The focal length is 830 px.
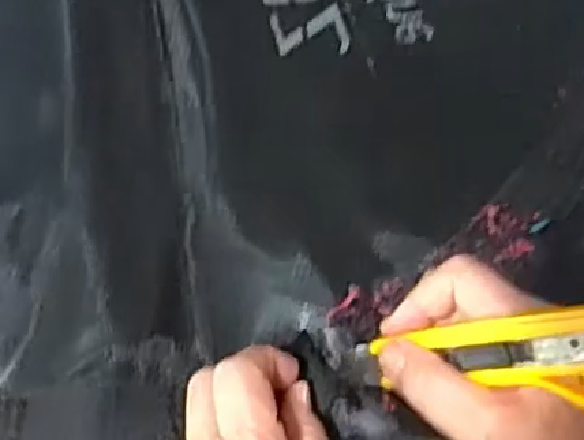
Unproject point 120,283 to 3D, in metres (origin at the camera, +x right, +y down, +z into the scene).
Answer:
(-0.091, 0.033, 0.461)

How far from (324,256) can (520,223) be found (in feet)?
0.371

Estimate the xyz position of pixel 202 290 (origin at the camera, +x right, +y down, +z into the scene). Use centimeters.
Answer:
(-4.7, 3.7, 45.4)

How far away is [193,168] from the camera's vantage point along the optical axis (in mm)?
489

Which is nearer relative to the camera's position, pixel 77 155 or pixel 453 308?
pixel 453 308

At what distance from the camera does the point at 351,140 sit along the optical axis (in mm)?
502

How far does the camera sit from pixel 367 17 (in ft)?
1.776

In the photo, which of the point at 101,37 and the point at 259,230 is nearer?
the point at 259,230

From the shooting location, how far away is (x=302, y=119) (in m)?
0.501

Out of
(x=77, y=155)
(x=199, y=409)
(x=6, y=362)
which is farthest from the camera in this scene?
(x=77, y=155)

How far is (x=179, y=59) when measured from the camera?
530 mm

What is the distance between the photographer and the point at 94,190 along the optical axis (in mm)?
489

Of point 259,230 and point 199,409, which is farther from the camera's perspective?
point 259,230

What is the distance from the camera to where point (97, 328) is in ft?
1.469

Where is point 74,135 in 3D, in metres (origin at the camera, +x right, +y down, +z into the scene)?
(-0.129, -0.051, 0.510)

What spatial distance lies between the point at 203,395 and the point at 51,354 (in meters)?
0.103

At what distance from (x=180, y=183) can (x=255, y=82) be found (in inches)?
3.12

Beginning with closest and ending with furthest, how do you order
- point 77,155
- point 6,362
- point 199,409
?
point 199,409 < point 6,362 < point 77,155

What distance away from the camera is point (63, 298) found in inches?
17.97

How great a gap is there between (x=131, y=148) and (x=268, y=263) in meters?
0.112

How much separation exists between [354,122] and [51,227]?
0.184m

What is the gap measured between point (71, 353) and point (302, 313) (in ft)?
0.388

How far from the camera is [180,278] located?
0.460m
